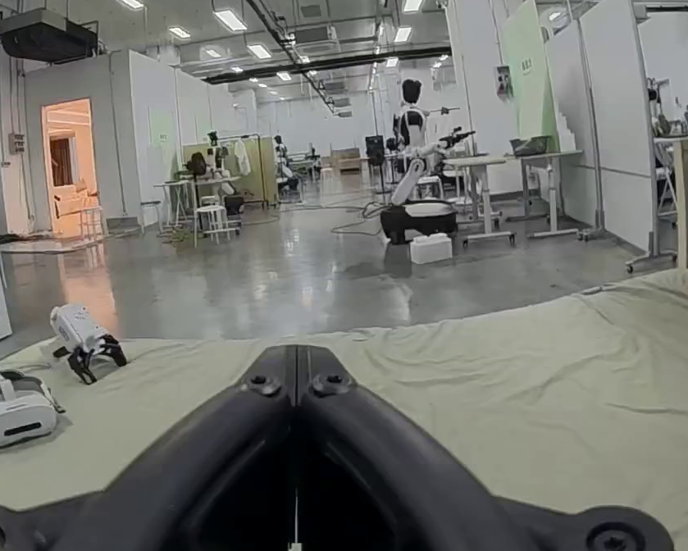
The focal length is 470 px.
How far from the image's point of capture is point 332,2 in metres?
7.02

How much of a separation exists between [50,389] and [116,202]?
20.996ft

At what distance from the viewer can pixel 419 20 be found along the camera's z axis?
6.62 m

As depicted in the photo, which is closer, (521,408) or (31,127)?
(521,408)

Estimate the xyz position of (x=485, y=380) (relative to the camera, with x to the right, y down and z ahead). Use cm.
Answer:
(27.5, 21.5, 89.3)

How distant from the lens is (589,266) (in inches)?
113.23

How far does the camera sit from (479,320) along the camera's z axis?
1.19 meters

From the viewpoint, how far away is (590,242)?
340.4cm

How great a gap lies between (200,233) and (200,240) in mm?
96

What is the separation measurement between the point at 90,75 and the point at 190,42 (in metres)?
1.86

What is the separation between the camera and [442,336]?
1.13 m

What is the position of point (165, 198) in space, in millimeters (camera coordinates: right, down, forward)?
(-2759, -1123, 6760)

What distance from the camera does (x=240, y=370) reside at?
105.7 centimetres

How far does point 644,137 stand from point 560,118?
1239 mm

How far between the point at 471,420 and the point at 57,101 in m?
7.79

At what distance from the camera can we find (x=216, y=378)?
101.8cm

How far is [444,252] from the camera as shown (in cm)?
364.0

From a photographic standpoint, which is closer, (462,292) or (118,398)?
(118,398)

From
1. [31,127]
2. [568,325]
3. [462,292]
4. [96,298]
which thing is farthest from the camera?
[31,127]

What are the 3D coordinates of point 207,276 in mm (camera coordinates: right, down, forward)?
(-1188, 39, 3980)

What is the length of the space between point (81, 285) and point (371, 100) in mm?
5022

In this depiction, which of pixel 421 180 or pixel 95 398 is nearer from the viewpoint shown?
pixel 95 398

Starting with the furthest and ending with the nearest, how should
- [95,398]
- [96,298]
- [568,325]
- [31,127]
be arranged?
[31,127]
[96,298]
[568,325]
[95,398]
